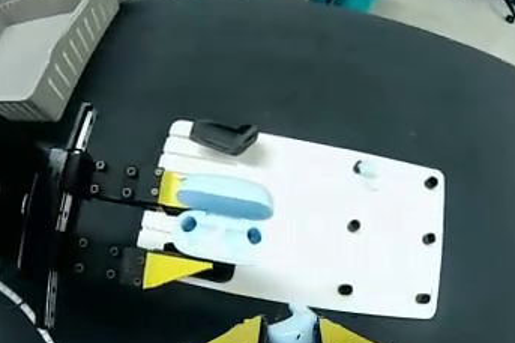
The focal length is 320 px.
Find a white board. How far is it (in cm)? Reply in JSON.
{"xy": [313, 254], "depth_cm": 28.8}
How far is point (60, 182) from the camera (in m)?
0.14
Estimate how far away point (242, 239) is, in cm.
15.5
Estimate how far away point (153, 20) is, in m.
0.37
